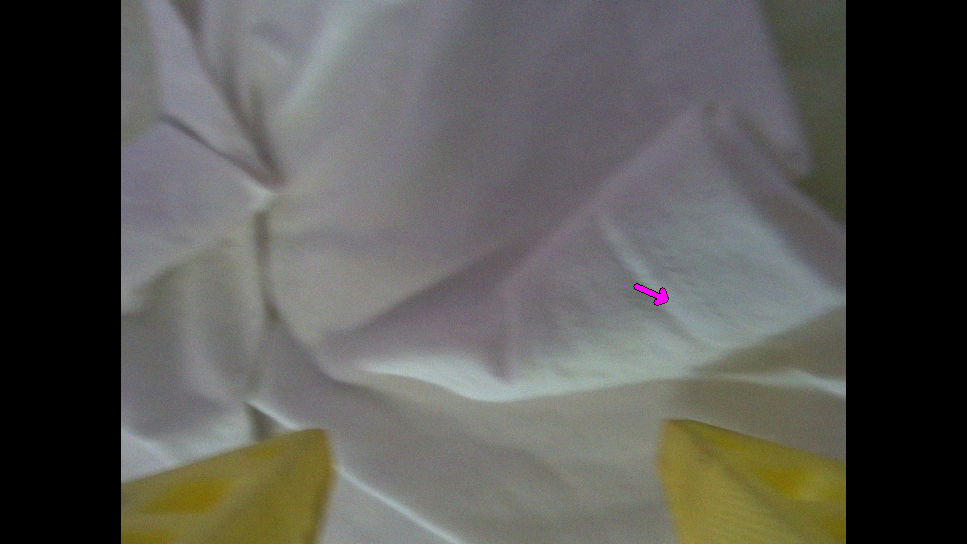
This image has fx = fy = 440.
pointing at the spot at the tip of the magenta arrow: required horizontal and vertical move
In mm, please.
26 mm to the right and 40 mm up
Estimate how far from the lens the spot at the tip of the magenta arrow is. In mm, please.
approximately 68 mm
